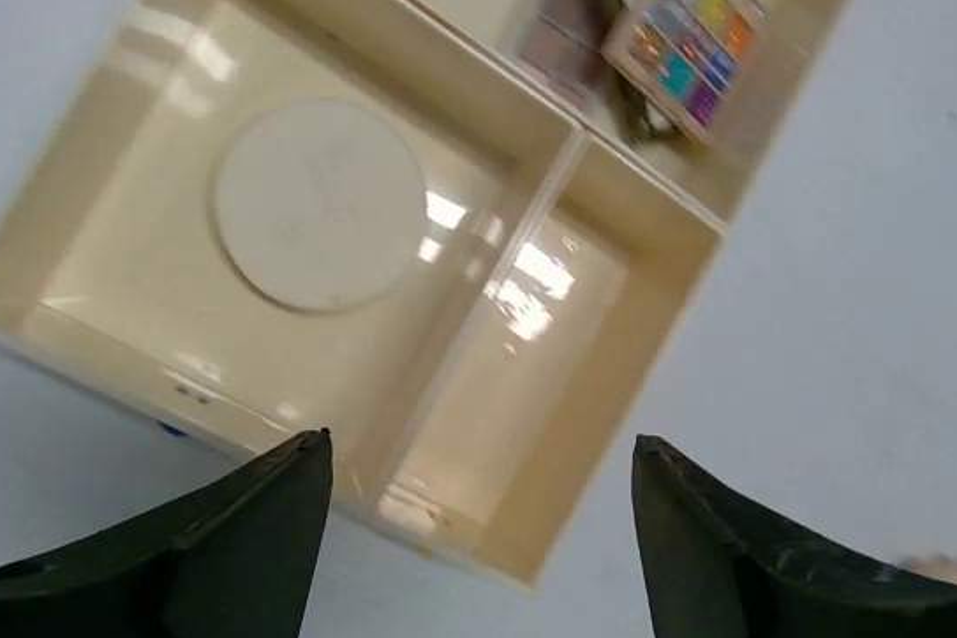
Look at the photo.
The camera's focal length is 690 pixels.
[INFO] the multicolour palette left/right from fingers: Right: 0.091 m
[INFO] end effector to the wooden tray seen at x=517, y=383 axial: 0.126 m
[INFO] the cream round compact lateral displacement from the fingertips: Left: 0.073 m
